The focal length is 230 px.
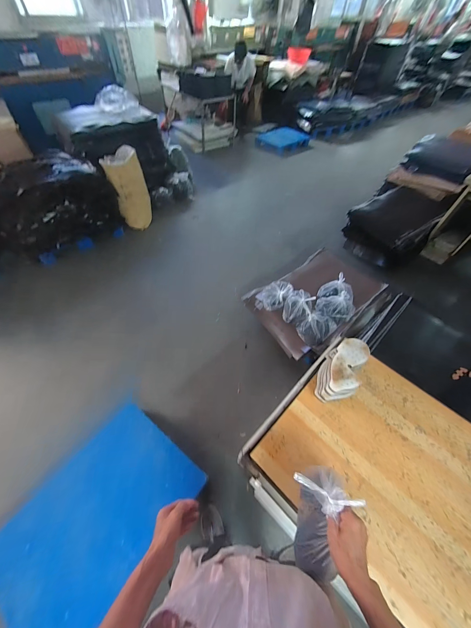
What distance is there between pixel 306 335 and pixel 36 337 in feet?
6.785

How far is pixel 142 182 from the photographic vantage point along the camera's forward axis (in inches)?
93.99

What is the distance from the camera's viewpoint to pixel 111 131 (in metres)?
2.146

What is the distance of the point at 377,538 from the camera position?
622 mm

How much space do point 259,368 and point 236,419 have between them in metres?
0.366

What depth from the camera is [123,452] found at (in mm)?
1282

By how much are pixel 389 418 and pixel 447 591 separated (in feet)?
1.294

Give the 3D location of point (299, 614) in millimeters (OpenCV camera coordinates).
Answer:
(78, 362, 279)

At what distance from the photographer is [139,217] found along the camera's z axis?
2.528m

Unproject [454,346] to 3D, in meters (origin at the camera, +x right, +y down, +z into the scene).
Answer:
(1.551, 0.231, 1.641)

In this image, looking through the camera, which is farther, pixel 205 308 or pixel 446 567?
pixel 205 308

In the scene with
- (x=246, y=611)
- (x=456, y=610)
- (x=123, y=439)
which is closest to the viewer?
(x=246, y=611)

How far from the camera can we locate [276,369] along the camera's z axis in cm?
164.5

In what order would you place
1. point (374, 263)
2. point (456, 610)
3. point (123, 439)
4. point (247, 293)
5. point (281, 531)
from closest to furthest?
1. point (456, 610)
2. point (281, 531)
3. point (123, 439)
4. point (247, 293)
5. point (374, 263)

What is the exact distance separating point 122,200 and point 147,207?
0.996 ft

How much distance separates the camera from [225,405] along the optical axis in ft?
5.072

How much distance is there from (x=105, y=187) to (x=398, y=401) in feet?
8.709

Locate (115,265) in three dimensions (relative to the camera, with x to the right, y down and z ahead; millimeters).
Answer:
(-1228, -492, 2363)

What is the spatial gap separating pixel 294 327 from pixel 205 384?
28.57 inches

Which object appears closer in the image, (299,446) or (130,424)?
(299,446)

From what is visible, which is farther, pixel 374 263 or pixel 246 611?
pixel 374 263

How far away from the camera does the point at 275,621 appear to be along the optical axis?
0.262 m

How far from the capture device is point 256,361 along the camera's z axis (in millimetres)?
1664
